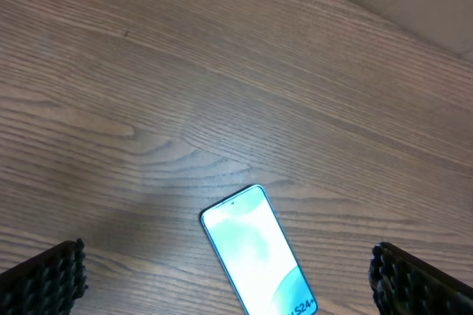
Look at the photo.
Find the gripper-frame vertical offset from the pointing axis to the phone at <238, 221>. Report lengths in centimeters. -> Down 12cm.
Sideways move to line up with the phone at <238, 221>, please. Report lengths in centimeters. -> Right 2cm.
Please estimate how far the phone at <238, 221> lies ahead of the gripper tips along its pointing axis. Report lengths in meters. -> 0.17m.
